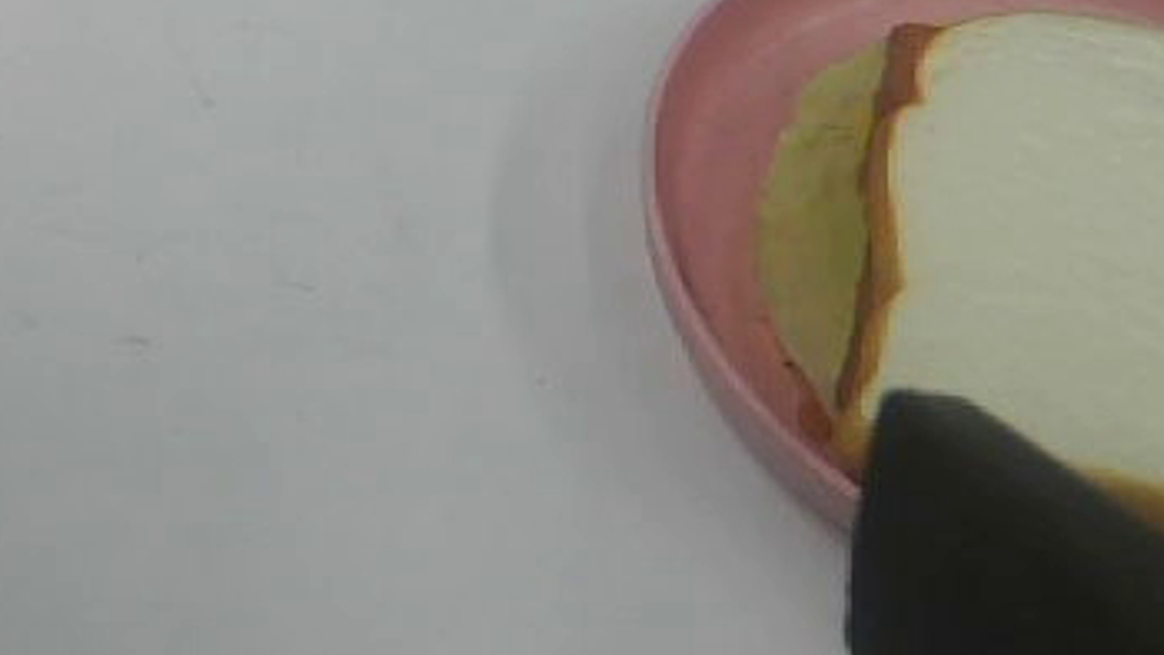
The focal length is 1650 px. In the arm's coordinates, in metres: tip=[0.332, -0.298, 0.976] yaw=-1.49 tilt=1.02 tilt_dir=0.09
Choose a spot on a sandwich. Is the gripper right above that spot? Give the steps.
Sandwich: pixel (1109, 300)
Where the gripper would land: below the picture
Error right in the picture ≈ 0.162 m
Error up in the picture ≈ 0.132 m
Picture right, in the arm's axes = (cos(yaw), sin(yaw)) = (cos(-1.49), sin(-1.49)) = (0.081, -0.997)
Picture up, in the arm's axes = (-sin(yaw), cos(yaw)) = (0.997, 0.081)
Move = error right × picture right + error up × picture up = 0.162 × (0.081, -0.997) + 0.132 × (0.997, 0.081) = (0.145, -0.151) m
Goal = tip + move = (0.332, -0.298) + (0.145, -0.151) = (0.477, -0.449) m
Distance to move = √(0.145² + (-0.151)²) = 0.209 m
Lined up (within 0.02 m)? 0.209 ≥ 0.02, so no
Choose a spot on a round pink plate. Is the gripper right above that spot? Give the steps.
Round pink plate: pixel (706, 128)
Where the gripper would land: below the picture
Error right in the picture ≈ 0.091 m
Error up in the picture ≈ 0.207 m
Picture right, in the arm's axes = (cos(yaw), sin(yaw)) = (cos(-1.49), sin(-1.49)) = (0.081, -0.997)
Picture up, in the arm's axes = (-sin(yaw), cos(yaw)) = (0.997, 0.081)
Move = error right × picture right + error up × picture up = 0.091 × (0.081, -0.997) + 0.207 × (0.997, 0.081) = (0.214, -0.074) m
Goal = tip + move = (0.332, -0.298) + (0.214, -0.074) = (0.546, -0.372) m
Distance to move = √(0.214² + (-0.074)²) = 0.226 m
Lined up (within 0.02 m)? 0.226 ≥ 0.02, so no
